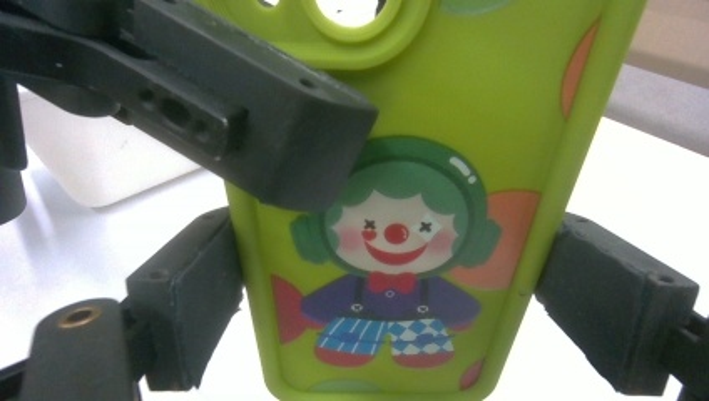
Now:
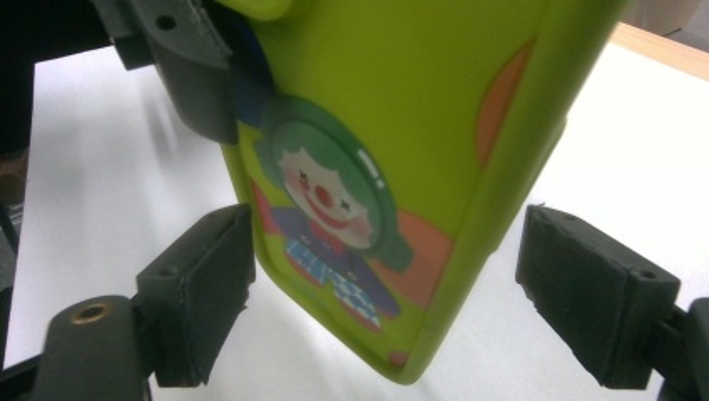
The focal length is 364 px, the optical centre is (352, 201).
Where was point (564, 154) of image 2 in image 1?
hidden
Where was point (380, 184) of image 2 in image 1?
moved
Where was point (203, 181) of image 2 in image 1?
[90, 271]
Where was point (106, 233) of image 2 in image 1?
out of view
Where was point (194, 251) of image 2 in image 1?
on the gripper
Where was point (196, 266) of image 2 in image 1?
on the gripper
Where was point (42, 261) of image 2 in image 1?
out of view
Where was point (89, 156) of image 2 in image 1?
out of view
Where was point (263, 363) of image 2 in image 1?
out of view
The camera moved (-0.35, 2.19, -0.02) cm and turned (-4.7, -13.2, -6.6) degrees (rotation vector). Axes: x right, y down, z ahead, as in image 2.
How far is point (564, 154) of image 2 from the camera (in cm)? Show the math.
In image 1: hidden, so can't triangulate
Estimated depth ≈ 24.7 cm
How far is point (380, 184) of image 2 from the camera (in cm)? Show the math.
In image 1: it moved, so can't triangulate
Estimated depth ≈ 6.4 cm
